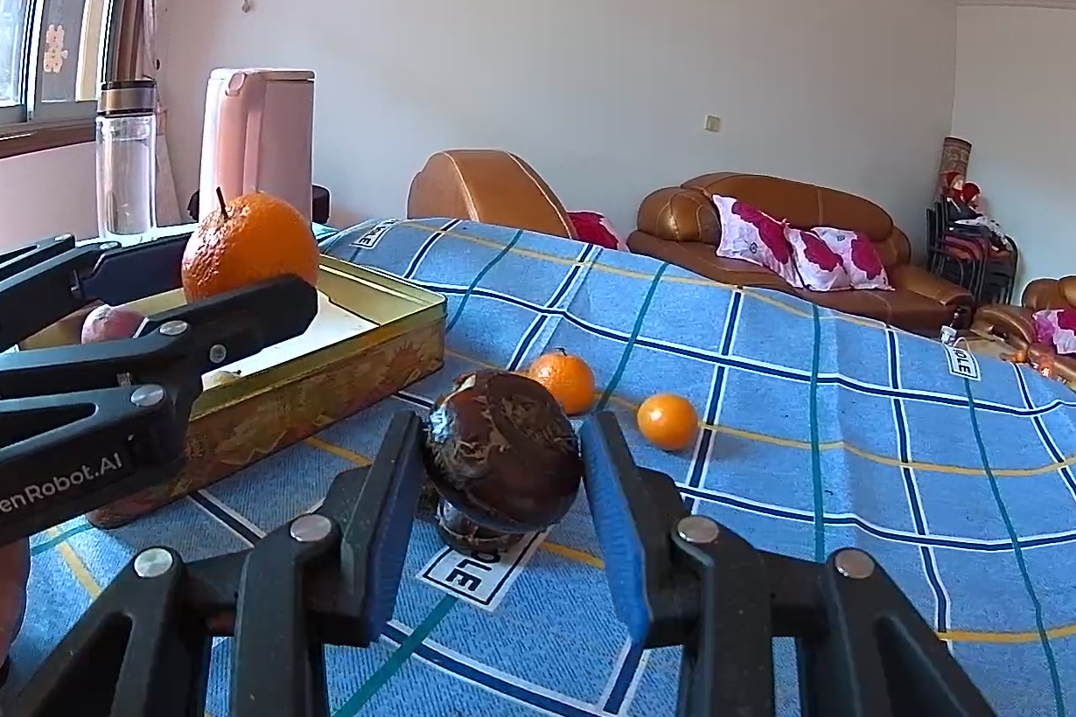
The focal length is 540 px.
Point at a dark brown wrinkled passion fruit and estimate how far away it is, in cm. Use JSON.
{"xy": [504, 455], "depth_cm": 10.4}
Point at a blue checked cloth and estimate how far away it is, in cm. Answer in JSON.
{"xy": [842, 455], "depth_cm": 28.9}
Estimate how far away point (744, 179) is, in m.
2.719
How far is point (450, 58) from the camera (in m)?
2.444
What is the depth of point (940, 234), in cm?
287.8
